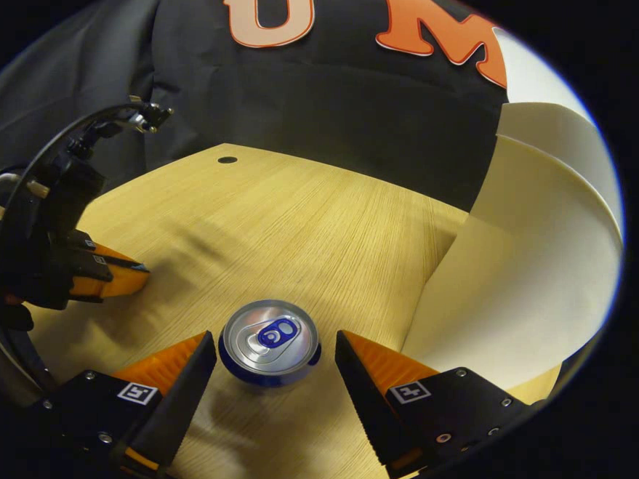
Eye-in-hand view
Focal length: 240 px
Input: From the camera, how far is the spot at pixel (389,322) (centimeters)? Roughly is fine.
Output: The depth is 23 cm.
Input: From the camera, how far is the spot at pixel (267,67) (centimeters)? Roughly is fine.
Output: The depth is 40 cm.
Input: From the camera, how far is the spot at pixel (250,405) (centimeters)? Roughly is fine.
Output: The depth is 13 cm.
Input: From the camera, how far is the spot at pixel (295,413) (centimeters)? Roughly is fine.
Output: The depth is 14 cm.
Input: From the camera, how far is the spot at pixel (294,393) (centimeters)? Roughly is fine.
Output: The depth is 15 cm.
